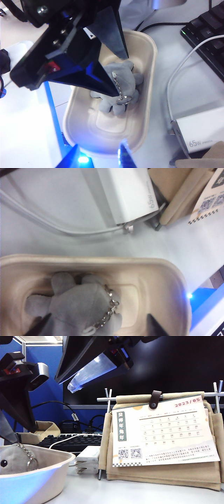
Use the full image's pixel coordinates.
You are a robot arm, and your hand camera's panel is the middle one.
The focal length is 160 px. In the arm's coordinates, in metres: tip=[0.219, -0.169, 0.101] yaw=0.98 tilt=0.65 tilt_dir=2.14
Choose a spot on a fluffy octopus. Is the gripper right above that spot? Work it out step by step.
Fluffy octopus: pixel (75, 306)
Where the gripper would land: (92, 305)
Gap right in the image: about -0.012 m
Gap up in the image: about -0.001 m
Image right, in the arm's axes = (cos(yaw), sin(yaw)) = (cos(0.98), sin(0.98)) = (0.557, 0.830)
Image up, in the arm's axes = (-sin(yaw), cos(yaw)) = (-0.830, 0.557)
Move = gap right * image right + gap up * image up = -0.012 * (0.557, 0.830) + (-0.001) * (-0.830, 0.557) = (-0.006, -0.011) m
New position = tip + move = (0.219, -0.169) + (-0.006, -0.011) = (0.213, -0.180) m
Distance to move = sqrt((-0.006)^2 + (-0.011)^2) = 0.013 m
Lined up (within 0.02 m)? 0.013 < 0.02, so yes
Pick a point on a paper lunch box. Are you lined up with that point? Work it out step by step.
Paper lunch box: pixel (168, 272)
Where the gripper would land: (92, 305)
Gap right in the image: about 0.075 m
Gap up in the image: about 0.024 m
Image right, in the arm's axes = (cos(yaw), sin(yaw)) = (cos(0.98), sin(0.98)) = (0.557, 0.830)
Image up, in the arm's axes = (-sin(yaw), cos(yaw)) = (-0.830, 0.557)
Move = gap right * image right + gap up * image up = 0.075 * (0.557, 0.830) + 0.024 * (-0.830, 0.557) = (0.022, 0.076) m
New position = tip + move = (0.219, -0.169) + (0.022, 0.076) = (0.241, -0.093) m
Distance to move = sqrt(0.022^2 + 0.076^2) = 0.079 m
Lined up (within 0.02 m)? 0.079 >= 0.02, so no
